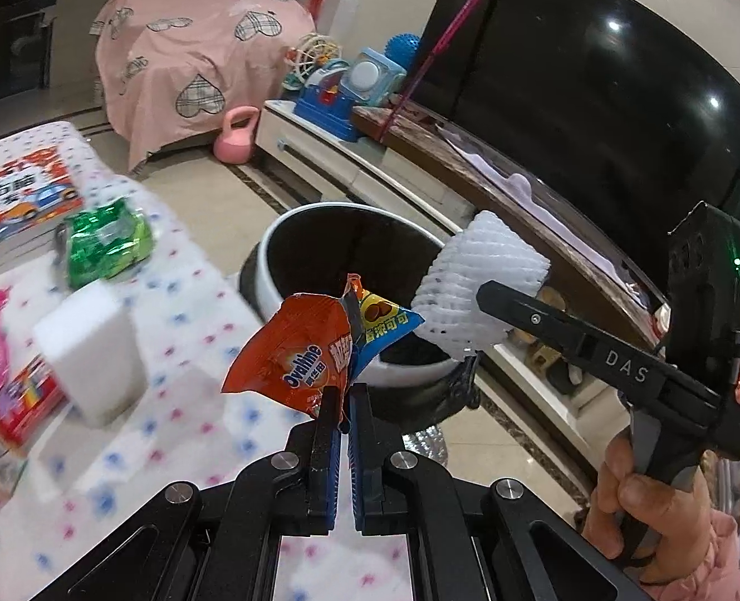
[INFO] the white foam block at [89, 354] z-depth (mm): 114
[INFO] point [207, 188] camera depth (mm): 1154
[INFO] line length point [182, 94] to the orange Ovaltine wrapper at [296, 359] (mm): 1342
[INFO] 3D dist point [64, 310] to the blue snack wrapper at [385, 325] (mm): 142
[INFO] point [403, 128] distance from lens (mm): 930
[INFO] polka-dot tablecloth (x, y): [179, 331]
